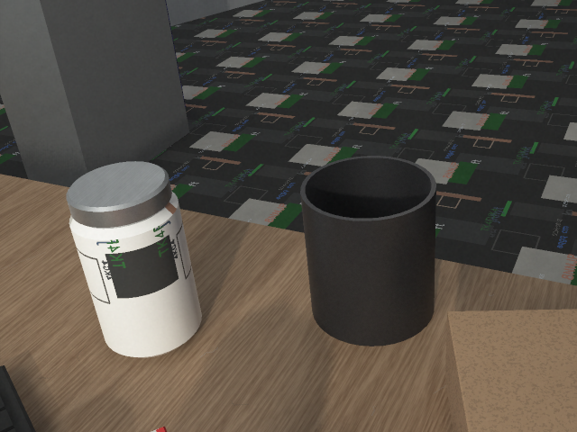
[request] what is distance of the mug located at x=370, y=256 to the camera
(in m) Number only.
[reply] 0.41
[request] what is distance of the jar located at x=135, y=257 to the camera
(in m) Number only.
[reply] 0.41
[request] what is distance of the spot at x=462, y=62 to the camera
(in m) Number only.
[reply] 2.74
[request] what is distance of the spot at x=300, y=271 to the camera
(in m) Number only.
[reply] 0.53
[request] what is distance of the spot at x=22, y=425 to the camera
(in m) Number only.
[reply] 0.40
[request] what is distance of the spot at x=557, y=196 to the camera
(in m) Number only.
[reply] 1.79
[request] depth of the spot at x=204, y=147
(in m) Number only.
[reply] 2.28
